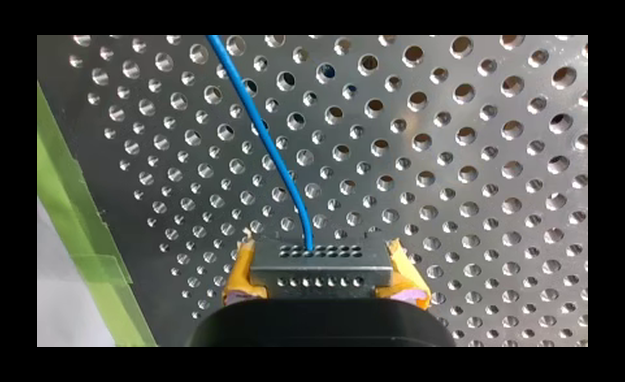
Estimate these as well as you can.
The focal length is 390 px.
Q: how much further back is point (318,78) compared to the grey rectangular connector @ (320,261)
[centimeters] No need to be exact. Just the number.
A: 7
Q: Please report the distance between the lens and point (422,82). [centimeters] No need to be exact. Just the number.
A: 18
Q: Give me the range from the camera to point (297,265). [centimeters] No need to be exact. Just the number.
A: 11
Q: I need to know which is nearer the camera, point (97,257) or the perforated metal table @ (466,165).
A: perforated metal table @ (466,165)
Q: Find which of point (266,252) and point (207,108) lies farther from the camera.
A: point (207,108)
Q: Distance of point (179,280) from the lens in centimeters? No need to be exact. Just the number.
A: 27
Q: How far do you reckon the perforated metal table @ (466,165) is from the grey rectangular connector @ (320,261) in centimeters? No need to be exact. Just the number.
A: 11
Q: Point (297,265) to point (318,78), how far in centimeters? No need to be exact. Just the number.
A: 11
